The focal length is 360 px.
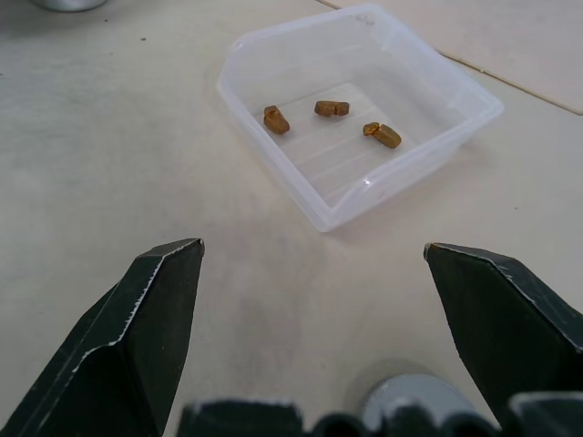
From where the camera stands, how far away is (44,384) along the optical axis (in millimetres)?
55

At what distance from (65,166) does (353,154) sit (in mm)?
164

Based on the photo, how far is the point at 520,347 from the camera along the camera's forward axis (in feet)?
0.21

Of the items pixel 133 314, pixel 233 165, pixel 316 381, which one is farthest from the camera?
pixel 233 165

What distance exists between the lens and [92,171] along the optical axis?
7.57 inches

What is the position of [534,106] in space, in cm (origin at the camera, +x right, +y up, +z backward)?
(20.2, 9.2, -28.7)

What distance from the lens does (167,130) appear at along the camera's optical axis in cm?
21.8

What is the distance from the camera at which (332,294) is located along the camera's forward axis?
0.566 ft

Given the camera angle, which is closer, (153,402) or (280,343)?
(153,402)

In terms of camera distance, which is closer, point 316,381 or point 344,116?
point 316,381

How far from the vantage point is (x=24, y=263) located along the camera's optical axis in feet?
0.52

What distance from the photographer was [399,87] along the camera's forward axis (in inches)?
10.29

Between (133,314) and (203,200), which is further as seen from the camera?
(203,200)

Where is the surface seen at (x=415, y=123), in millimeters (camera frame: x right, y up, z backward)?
(90, 66, -247)

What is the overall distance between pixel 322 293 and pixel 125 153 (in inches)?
5.27

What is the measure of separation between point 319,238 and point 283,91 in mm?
112

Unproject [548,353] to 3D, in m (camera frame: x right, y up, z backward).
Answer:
(0.045, -0.023, -0.060)

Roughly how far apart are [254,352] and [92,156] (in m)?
0.14

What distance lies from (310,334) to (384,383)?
3.7 centimetres

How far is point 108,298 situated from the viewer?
65 millimetres

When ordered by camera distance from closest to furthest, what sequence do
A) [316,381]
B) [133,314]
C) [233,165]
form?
[133,314] < [316,381] < [233,165]

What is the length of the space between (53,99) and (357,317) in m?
0.22

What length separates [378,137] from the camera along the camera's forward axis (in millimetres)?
227
